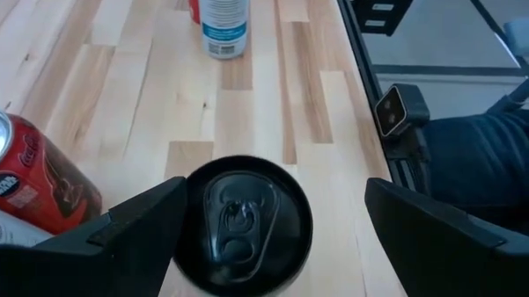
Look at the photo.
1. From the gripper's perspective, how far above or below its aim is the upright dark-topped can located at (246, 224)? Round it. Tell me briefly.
2 cm down.
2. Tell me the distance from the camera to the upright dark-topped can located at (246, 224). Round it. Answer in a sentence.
I'd estimate 12 cm.
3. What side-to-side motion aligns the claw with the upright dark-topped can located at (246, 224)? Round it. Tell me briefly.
Around 1 cm to the left.
